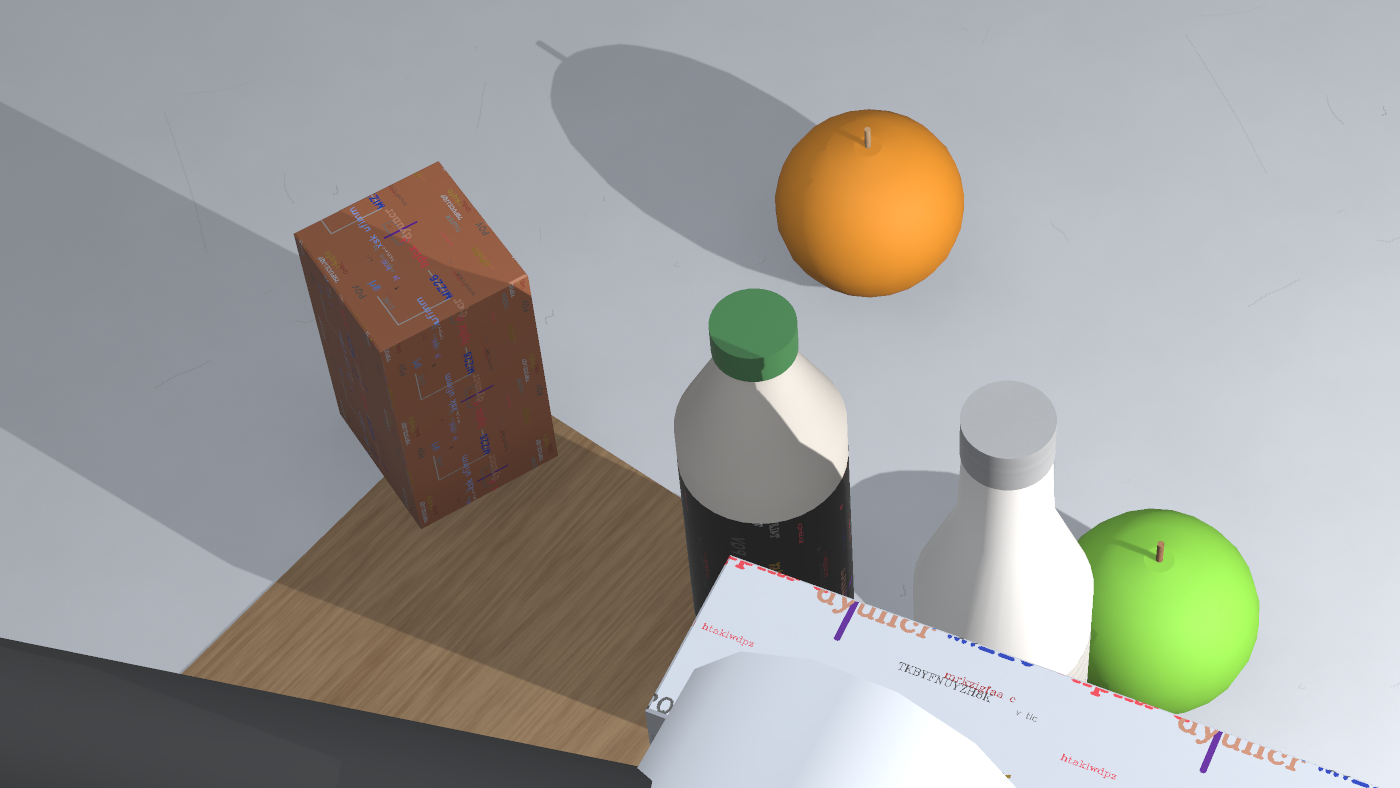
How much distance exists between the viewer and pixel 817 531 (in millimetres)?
1115

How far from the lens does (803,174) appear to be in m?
1.259

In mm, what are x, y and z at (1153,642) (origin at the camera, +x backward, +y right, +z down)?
(-1122, 162, 89)

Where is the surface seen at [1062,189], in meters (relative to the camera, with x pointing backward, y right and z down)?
(-1.328, 0.153, -0.086)

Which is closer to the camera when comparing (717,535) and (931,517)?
(717,535)

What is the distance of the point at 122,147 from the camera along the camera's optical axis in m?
1.374

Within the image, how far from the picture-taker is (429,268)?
117.1 cm

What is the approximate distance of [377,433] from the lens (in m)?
1.227

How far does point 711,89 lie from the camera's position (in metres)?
1.373

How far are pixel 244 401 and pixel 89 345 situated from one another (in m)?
0.075

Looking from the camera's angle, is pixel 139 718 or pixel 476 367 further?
pixel 476 367

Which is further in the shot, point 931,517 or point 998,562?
point 931,517

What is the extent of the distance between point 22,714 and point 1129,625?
522 mm

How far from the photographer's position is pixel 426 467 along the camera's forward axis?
1215mm

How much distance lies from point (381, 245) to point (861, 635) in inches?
15.92

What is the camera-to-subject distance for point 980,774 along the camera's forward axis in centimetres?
69.5

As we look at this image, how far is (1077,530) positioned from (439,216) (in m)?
0.276
